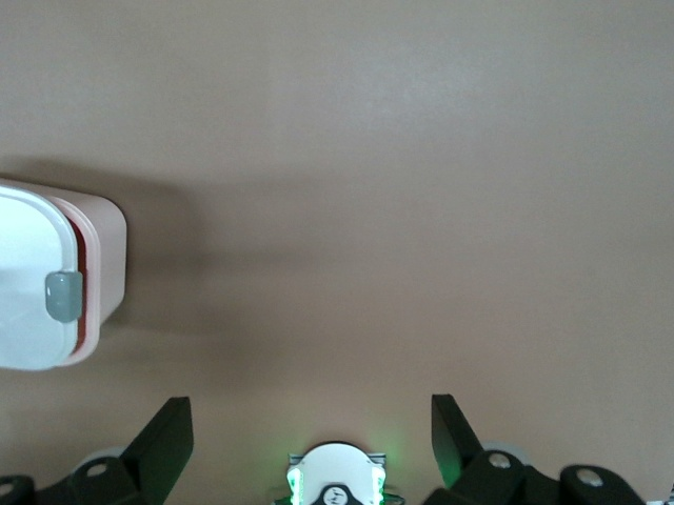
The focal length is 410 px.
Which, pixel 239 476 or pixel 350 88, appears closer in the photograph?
pixel 350 88

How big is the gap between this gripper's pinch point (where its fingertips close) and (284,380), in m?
0.602

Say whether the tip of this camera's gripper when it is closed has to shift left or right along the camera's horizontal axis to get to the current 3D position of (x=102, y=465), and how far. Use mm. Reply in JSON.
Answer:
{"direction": "left", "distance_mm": 50}

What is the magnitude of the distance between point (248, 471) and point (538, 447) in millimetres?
572

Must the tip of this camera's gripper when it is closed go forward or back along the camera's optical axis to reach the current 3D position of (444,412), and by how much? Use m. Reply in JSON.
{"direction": "back", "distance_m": 0.031}

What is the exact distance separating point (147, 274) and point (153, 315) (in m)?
0.075

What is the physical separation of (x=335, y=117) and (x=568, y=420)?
0.702m

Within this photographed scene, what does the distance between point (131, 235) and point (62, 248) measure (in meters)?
0.157

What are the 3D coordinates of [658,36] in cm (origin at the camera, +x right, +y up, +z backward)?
(44.8, 30.6, -56.8)

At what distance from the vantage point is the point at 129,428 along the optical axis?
76.4 centimetres

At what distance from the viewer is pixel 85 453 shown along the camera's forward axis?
78.0cm

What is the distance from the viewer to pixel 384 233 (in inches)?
25.69

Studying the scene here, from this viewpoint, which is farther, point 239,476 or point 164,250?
point 239,476

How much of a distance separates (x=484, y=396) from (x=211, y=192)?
0.602 meters

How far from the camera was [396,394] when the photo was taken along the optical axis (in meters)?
0.747

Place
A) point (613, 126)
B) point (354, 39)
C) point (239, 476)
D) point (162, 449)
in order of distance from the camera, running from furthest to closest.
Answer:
point (239, 476) > point (613, 126) > point (354, 39) > point (162, 449)

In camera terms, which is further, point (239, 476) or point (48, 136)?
point (239, 476)

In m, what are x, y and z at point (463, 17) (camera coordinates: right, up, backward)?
(0.172, 0.328, -0.559)

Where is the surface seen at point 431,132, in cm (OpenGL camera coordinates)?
(13.7, 18.2, -60.5)

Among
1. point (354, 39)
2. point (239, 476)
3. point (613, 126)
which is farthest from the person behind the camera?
point (239, 476)

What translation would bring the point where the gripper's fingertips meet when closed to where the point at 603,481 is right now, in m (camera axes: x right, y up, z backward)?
(0.071, 0.008, 0.072)

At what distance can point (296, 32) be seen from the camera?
22.15 inches

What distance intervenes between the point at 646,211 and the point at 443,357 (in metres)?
0.403

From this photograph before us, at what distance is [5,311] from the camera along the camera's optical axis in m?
0.502

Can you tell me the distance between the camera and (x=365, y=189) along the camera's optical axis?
2.071 ft

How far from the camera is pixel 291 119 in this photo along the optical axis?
0.598m

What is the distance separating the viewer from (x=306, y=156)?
0.614 meters
